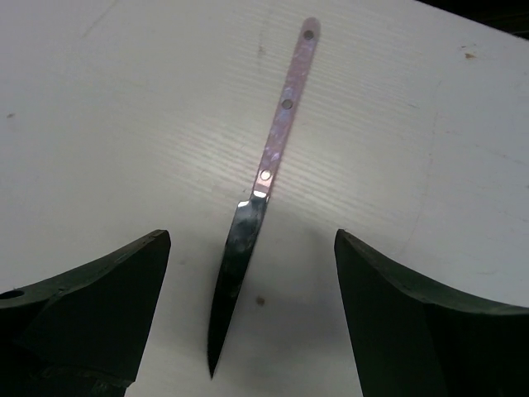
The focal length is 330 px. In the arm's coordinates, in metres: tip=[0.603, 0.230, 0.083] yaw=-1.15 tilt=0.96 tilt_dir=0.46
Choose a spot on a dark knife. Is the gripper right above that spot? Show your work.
Dark knife: pixel (250, 211)
Spot straight below the gripper: (259, 236)
Offset right in the image ~ -0.006 m
Offset up in the image ~ 0.016 m
Image right, in the arm's axes = (cos(yaw), sin(yaw)) = (cos(-1.15), sin(-1.15)) = (0.408, -0.913)
Image up, in the arm's axes = (-sin(yaw), cos(yaw)) = (0.913, 0.408)
Move = offset right * image right + offset up * image up = -0.006 * (0.408, -0.913) + 0.016 * (0.913, 0.408) = (0.012, 0.012) m
Target = tip + move = (0.603, 0.230) + (0.012, 0.012) = (0.615, 0.242) m
Length of the move = sqrt(0.012**2 + 0.012**2) = 0.017 m
Lined up (within 0.02 m)? 0.017 < 0.02, so yes
